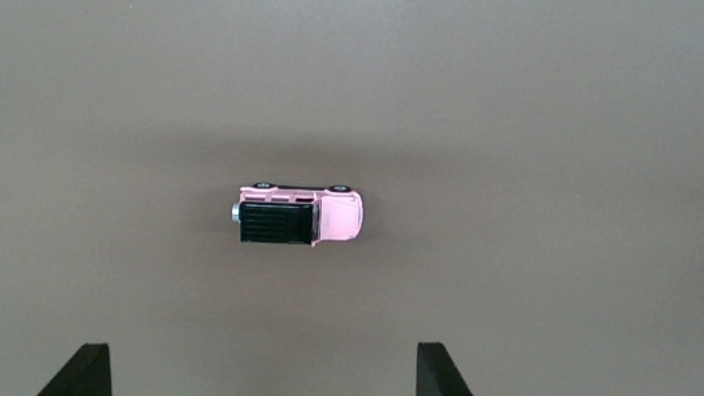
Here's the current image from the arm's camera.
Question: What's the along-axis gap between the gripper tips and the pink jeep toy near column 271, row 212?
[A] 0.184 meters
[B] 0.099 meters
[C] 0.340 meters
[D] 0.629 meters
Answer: C

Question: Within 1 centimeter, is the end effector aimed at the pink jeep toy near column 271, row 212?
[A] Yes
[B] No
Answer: B

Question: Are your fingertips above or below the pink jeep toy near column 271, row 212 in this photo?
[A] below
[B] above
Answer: A

